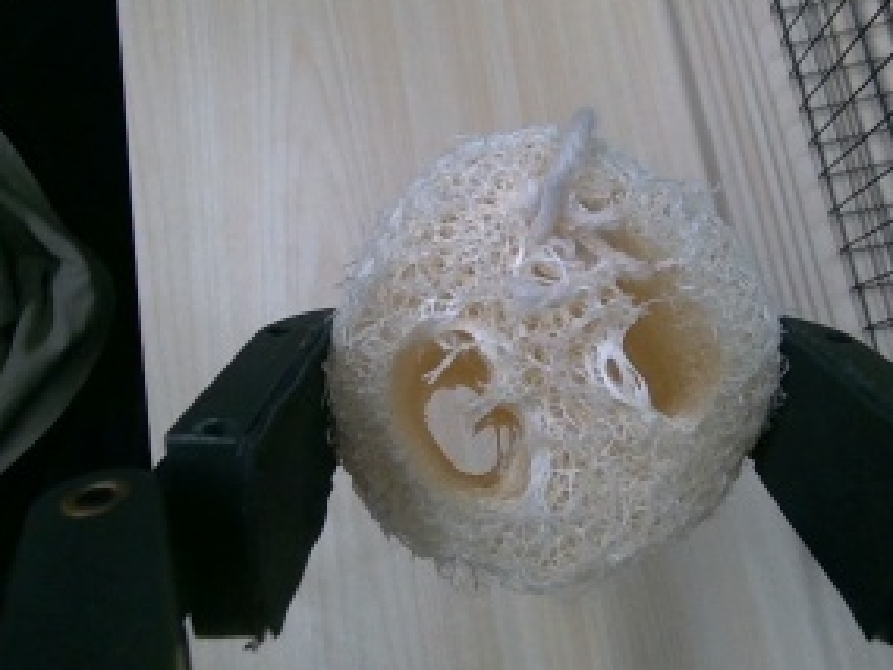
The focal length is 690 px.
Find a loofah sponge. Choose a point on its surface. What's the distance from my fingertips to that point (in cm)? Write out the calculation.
Where the fingertips would meet: at (534, 344), depth ≈ 11.2 cm
Loofah sponge: at (551, 360), depth ≈ 7.7 cm
Forward = object depth - fingertip depth = 7.7 - 11.2 = -3.5 cm
Right of the fingertips ≈ -0.1 cm
Down from the fingertips ≈ 0.0 cm
Distance = sqrt(forward^2 + right^2 + down^2) = sqrt((-3.5)^2 + (-0.1)^2 + 0.0^2) = 3.5 cm
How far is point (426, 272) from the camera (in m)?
0.077
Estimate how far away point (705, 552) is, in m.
0.218
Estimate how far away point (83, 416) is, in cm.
35.8
